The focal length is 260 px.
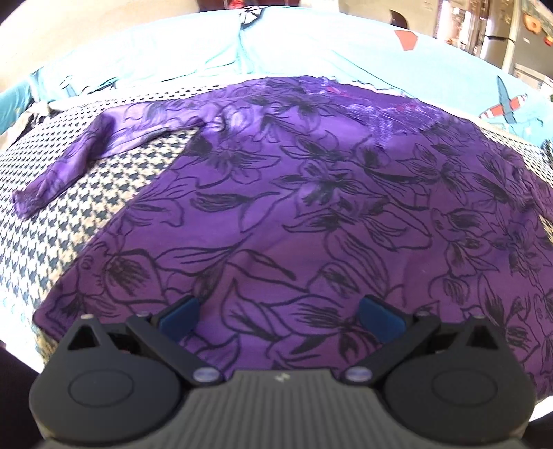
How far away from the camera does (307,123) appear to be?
11.51 inches

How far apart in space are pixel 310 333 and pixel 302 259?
0.172 feet

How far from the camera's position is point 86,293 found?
0.141 metres

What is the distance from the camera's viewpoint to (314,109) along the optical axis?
29.9 cm

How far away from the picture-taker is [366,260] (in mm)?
173

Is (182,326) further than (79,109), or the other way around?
(79,109)

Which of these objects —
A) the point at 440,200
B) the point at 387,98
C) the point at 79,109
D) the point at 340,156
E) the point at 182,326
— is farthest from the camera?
the point at 79,109

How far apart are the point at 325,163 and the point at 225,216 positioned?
11.6 cm

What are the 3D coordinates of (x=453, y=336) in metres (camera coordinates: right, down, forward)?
(0.062, 0.036, 0.073)

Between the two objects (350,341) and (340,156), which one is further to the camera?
(340,156)

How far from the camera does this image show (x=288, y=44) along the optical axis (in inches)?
15.61

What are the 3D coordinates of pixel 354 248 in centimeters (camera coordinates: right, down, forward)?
(5.2, 0.7, 18.1)

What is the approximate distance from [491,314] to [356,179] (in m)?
0.175

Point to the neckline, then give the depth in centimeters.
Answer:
(373, 111), 31.9 centimeters

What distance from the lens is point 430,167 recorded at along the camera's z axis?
0.264 meters

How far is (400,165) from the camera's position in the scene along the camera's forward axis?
26.2cm

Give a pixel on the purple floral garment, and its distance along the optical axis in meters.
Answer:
(311, 193), 0.219 meters

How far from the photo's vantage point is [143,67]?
0.420 meters

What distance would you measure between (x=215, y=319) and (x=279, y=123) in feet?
0.778
